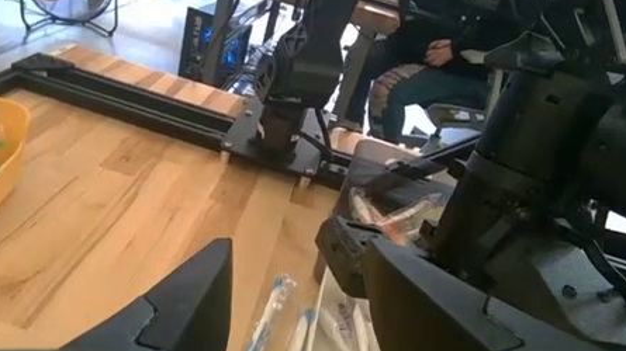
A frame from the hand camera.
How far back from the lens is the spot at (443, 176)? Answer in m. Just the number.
0.56

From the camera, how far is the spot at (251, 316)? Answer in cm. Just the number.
39

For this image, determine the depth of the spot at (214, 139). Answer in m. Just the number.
0.59

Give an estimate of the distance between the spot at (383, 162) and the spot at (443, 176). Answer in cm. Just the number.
7

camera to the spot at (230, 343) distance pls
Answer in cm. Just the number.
36

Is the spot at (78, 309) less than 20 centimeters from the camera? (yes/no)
No

